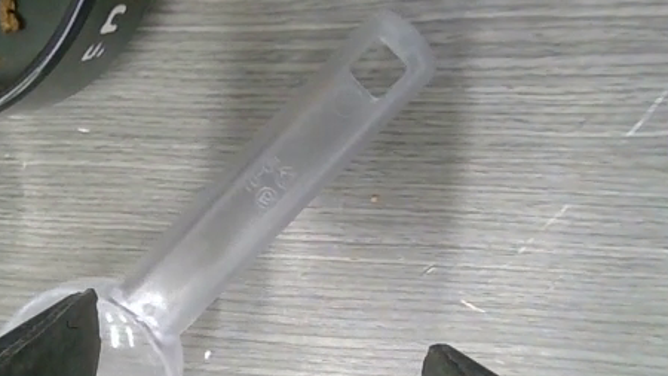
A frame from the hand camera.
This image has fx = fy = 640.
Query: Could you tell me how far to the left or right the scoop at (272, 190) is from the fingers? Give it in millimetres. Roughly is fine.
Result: right 5 mm
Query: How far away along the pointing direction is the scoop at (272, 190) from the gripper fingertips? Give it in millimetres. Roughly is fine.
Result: around 66 mm
